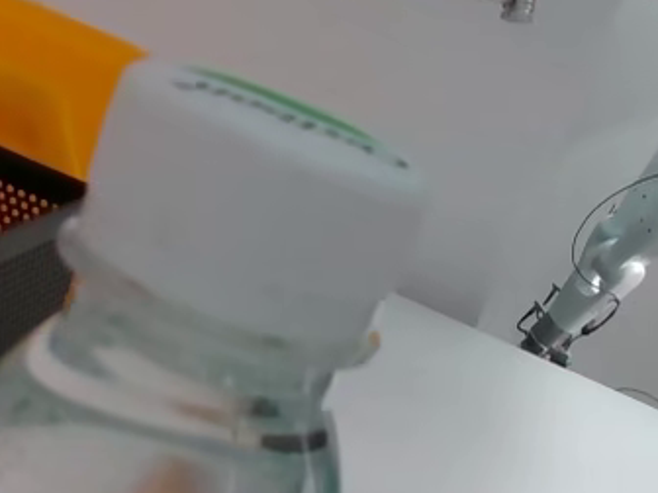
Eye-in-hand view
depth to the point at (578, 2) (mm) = 762
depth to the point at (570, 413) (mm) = 654
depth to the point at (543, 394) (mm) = 671
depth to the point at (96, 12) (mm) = 820
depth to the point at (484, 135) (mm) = 787
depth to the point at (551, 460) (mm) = 575
